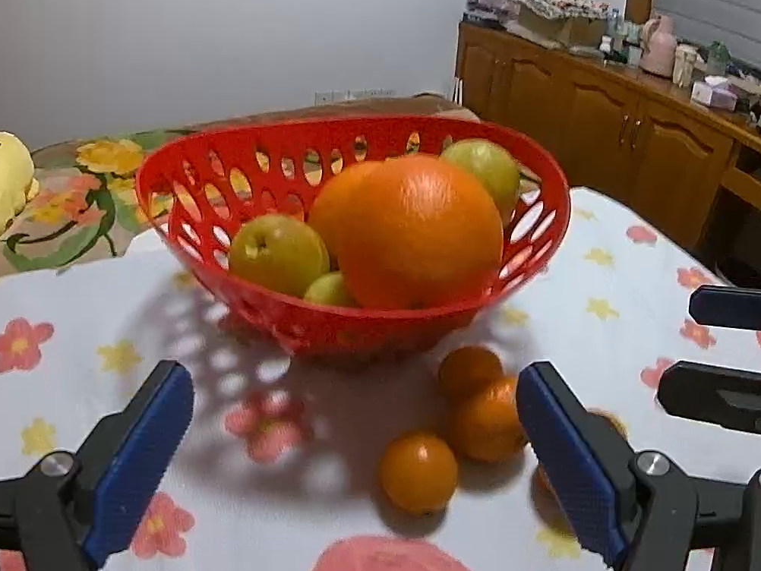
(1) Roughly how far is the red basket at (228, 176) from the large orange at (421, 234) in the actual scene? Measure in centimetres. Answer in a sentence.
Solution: A straight line from the red basket at (228, 176) to the large orange at (421, 234) would be 18.3 cm long.
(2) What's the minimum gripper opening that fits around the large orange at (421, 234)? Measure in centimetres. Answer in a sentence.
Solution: The large orange at (421, 234) is roughly 7.0 cm across.
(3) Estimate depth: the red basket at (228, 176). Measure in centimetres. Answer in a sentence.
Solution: In this image, the depth of the red basket at (228, 176) is roughly 31.7 cm.
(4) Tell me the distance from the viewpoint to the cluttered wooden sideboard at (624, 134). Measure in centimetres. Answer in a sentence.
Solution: From the look of it, the cluttered wooden sideboard at (624, 134) is 140.0 cm from the camera.
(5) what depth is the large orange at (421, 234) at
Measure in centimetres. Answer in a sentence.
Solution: The camera is separated from the large orange at (421, 234) by 18.1 cm.
